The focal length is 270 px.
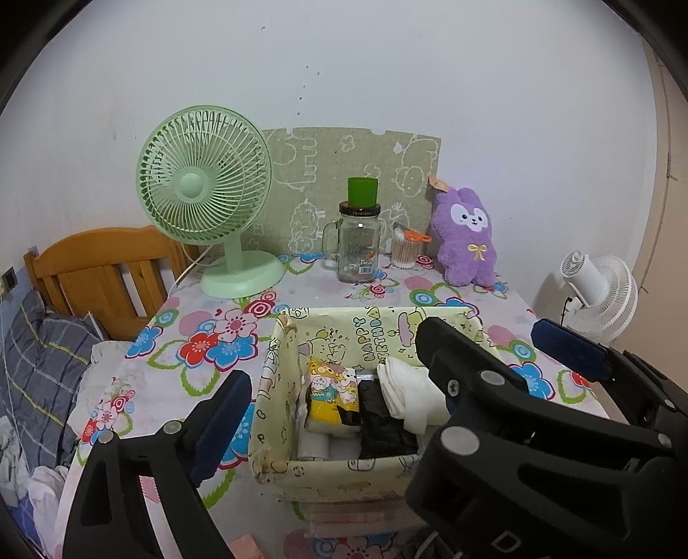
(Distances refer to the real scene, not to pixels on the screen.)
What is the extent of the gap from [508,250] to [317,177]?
0.53m

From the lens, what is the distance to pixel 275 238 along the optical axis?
1.899 feet

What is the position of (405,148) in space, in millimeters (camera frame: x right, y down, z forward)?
(123, -323, 484)

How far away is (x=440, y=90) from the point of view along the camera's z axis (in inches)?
15.97

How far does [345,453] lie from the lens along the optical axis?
217mm

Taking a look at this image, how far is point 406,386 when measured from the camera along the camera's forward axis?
0.732 ft

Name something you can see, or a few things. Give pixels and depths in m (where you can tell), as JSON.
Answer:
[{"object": "cotton-swab jar", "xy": [404, 250], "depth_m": 0.525}, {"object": "purple plush rabbit", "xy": [467, 241], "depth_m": 0.471}, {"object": "green cup", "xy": [362, 191], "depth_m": 0.410}, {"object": "glass mug", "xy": [357, 245]}]

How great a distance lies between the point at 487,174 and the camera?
514 millimetres

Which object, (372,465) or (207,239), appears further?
(207,239)

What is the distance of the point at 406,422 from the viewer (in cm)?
20.2

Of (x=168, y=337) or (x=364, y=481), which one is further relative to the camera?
(x=168, y=337)

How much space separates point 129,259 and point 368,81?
2.365 feet

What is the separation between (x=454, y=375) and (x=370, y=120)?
1.779ft

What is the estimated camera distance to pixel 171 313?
38.9cm

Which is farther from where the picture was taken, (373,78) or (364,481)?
(373,78)

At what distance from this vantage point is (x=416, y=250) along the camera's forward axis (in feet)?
1.72

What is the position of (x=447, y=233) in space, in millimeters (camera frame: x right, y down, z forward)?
(201, -134, 490)

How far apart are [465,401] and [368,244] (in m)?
0.40
